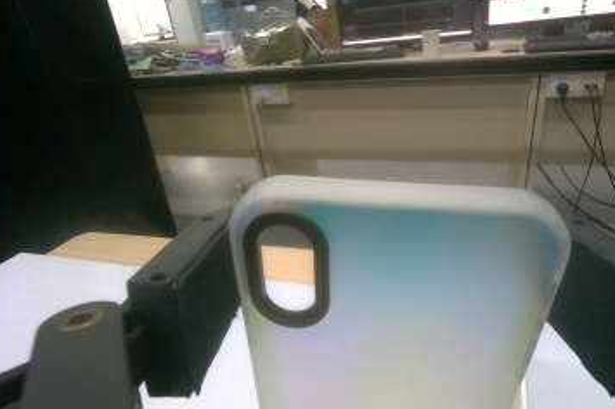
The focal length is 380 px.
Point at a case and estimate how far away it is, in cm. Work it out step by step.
Position in the image: (401, 297)
Opposite edges: (239, 292), (555, 292)
Apparent span = 555 - 239 = 316 px
Physical span ~ 6.6 cm
Depth = focal length * physical span / apparent span = 380 * 6.6 / 316 = 7.9 cm
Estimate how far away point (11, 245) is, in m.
1.088
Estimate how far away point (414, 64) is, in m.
1.354
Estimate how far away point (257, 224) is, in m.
0.074
